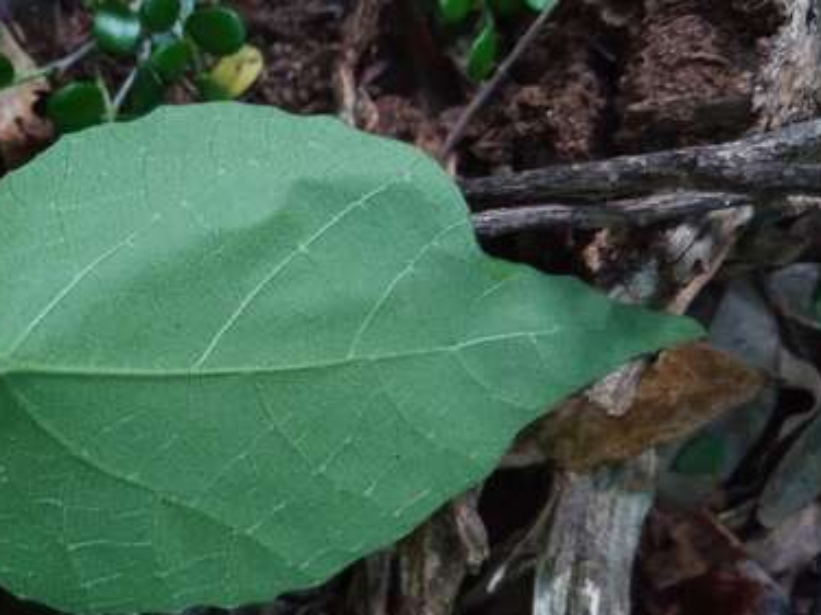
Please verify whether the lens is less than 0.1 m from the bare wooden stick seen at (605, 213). nope
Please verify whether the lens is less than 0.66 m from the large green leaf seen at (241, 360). yep
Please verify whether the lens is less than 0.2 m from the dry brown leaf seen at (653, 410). nope
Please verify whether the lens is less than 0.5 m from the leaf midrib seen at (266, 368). yep
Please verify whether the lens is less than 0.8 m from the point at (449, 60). yep
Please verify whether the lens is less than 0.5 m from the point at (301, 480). yep
